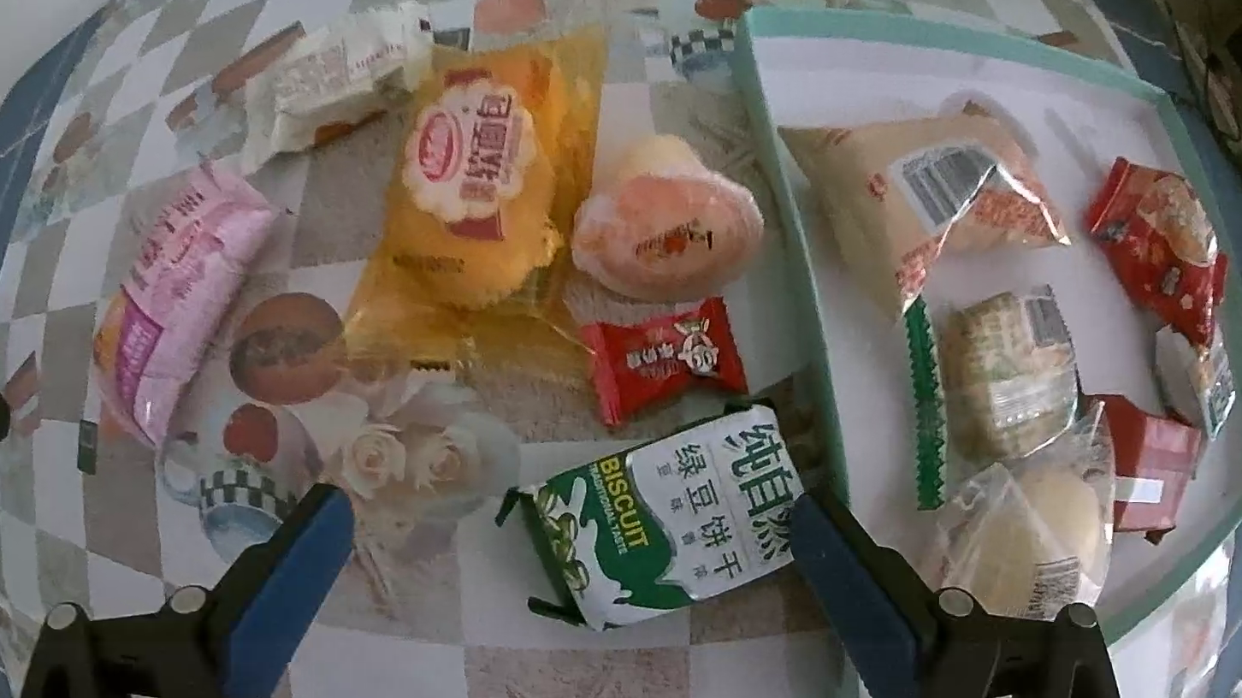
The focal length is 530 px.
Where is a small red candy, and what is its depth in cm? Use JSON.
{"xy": [665, 361], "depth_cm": 13.5}
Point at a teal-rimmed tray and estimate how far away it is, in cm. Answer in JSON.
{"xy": [781, 177], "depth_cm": 12.8}
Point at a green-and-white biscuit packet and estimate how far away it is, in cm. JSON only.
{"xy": [661, 515], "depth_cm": 11.6}
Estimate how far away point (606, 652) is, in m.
0.13
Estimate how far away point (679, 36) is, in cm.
17.8
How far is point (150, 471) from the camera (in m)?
0.16
